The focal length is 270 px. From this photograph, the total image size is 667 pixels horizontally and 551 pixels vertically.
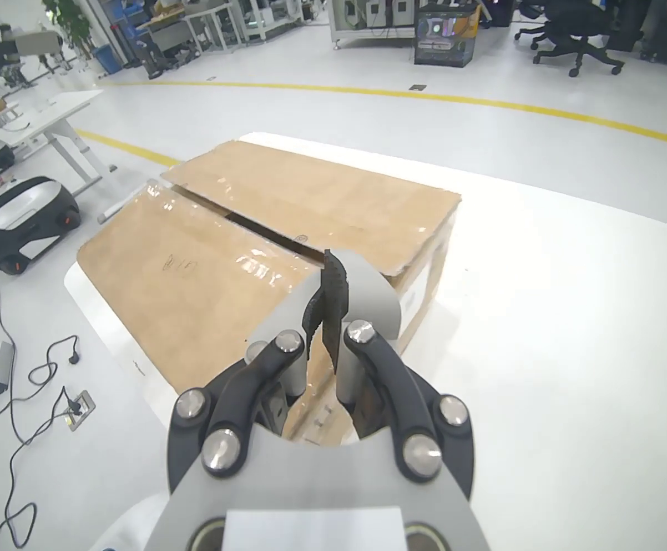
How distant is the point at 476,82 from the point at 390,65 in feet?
2.85

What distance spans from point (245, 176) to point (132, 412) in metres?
1.10

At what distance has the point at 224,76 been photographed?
306.7 centimetres

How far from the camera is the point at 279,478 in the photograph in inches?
2.12

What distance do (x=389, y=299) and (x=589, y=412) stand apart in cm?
29.4

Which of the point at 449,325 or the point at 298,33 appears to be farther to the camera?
the point at 298,33

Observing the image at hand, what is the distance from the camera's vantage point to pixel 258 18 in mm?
3531

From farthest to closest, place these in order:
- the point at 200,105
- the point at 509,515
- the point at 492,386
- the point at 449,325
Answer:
the point at 200,105
the point at 449,325
the point at 492,386
the point at 509,515

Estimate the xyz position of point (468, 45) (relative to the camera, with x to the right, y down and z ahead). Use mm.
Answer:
(1119, -1907, 2063)

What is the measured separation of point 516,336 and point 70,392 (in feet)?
4.99

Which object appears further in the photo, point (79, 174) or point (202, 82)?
point (202, 82)

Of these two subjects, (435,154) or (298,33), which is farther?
(298,33)

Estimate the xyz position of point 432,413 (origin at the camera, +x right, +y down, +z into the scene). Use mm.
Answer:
(25, 36, 69)

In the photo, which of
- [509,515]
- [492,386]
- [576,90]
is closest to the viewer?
[509,515]

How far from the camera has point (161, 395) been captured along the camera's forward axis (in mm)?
330

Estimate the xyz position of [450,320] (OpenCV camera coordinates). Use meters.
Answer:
(0.140, 0.054, 0.322)

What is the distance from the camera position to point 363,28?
8.876 ft

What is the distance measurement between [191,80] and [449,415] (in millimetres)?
4446

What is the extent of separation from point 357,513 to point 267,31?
5.28 meters

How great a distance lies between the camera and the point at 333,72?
2519 mm

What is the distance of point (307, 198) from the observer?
236mm

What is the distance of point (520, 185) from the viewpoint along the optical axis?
0.43 metres

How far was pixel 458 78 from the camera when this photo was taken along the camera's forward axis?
6.715 ft
